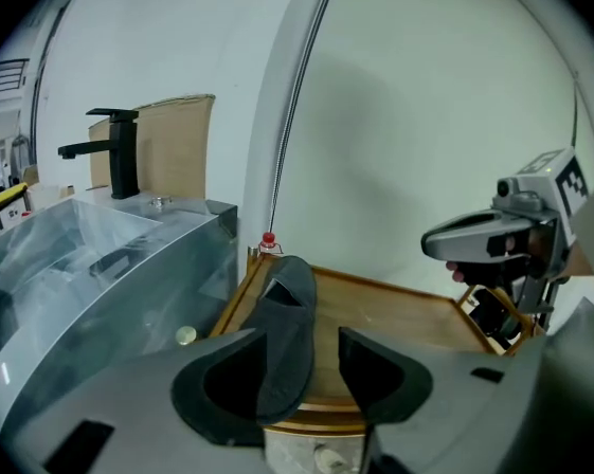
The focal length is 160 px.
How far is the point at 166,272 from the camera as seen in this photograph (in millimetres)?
140

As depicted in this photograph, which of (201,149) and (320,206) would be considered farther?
(320,206)

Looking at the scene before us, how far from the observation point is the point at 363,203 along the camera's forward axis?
17.99 inches

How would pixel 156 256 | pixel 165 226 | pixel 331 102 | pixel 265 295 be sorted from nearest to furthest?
pixel 156 256 → pixel 165 226 → pixel 265 295 → pixel 331 102

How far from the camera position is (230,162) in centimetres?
28.6

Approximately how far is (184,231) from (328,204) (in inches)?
15.06

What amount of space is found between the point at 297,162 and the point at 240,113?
20.4 centimetres

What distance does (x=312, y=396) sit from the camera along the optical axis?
143 millimetres

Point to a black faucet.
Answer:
[112, 151]

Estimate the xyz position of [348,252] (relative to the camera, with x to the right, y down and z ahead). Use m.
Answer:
(0.176, 0.051, 0.523)

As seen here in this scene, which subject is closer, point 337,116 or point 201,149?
point 201,149

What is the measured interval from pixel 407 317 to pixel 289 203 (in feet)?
1.421

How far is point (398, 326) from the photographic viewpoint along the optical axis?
27.4 cm

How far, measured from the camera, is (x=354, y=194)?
1.470 feet

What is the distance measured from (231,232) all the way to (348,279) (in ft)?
0.994

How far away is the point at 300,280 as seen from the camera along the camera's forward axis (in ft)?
0.917

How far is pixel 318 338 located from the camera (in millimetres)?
230

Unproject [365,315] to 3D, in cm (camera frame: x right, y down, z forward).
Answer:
(14.2, 16.3, 29.2)
